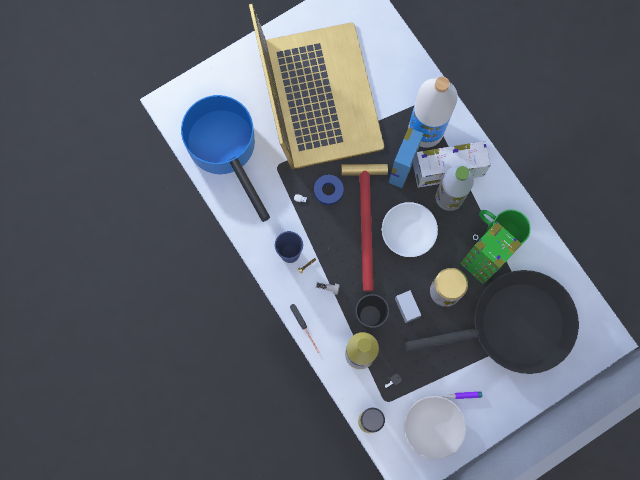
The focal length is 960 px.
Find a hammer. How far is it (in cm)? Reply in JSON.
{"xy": [366, 214], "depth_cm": 226.6}
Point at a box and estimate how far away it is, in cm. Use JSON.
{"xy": [448, 158], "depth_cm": 222.4}
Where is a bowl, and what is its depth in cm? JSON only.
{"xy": [409, 229], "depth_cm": 228.1}
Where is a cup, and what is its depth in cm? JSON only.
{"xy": [289, 246], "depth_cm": 227.1}
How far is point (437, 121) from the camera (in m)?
2.14
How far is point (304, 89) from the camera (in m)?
2.35
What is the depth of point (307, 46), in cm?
236.9
